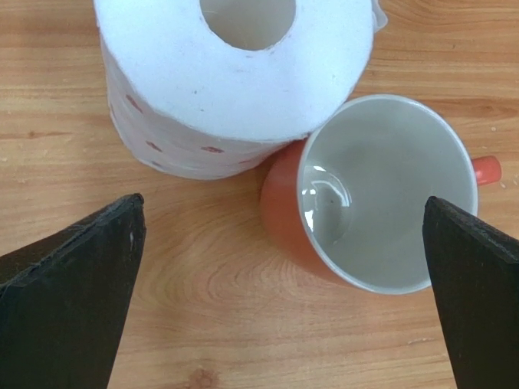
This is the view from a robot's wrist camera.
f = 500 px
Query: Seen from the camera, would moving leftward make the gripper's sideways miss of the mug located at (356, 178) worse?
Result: yes
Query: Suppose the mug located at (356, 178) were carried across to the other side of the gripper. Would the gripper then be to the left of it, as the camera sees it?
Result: no
